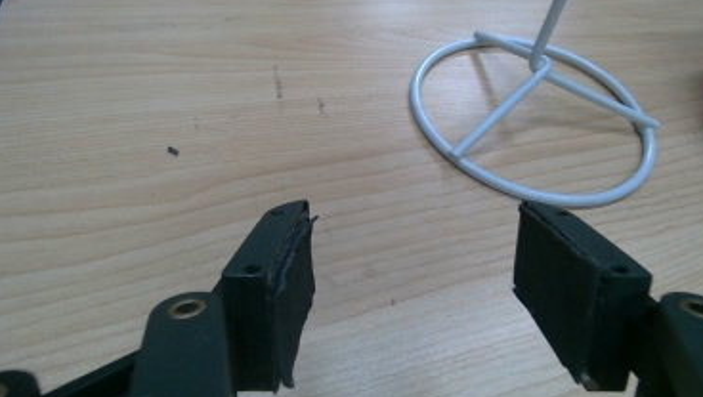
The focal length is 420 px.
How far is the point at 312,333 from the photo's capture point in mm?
149

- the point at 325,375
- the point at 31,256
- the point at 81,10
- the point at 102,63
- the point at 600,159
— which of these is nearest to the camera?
the point at 325,375

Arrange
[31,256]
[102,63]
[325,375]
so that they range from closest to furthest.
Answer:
1. [325,375]
2. [31,256]
3. [102,63]

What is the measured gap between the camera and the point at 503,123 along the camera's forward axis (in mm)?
226

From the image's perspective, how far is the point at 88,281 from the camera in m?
0.158

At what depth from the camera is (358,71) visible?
246 mm

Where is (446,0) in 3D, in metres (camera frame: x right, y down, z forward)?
(0.070, -0.146, 0.306)

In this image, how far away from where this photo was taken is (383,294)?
160 millimetres

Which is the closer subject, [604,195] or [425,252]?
[425,252]

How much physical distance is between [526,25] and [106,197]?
284mm

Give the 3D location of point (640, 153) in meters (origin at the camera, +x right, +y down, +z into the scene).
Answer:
(0.158, -0.025, 0.218)

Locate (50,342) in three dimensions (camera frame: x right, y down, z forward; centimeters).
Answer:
(-10.2, 4.9, 14.3)

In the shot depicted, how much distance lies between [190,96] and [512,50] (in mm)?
193

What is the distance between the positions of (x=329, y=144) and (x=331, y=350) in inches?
4.03

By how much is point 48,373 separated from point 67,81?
6.17 inches

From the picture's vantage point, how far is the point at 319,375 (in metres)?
0.140

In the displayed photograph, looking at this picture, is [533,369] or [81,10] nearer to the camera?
[533,369]

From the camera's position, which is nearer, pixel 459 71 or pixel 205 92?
pixel 205 92

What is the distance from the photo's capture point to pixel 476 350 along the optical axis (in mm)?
148

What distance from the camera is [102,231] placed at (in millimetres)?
171

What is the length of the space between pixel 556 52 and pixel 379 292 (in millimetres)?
210

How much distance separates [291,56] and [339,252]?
13.8 centimetres

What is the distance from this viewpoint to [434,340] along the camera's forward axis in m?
0.149
